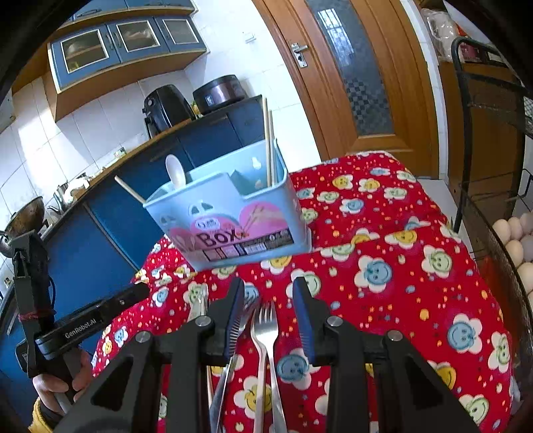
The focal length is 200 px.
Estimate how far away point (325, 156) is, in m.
1.333
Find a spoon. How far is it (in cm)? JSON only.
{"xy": [175, 169], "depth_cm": 25.3}
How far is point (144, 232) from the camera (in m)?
0.642
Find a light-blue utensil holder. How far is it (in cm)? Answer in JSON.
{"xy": [225, 218], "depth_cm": 22.3}
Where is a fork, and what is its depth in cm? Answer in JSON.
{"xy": [265, 329], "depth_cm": 18.2}
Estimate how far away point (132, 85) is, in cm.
86.7
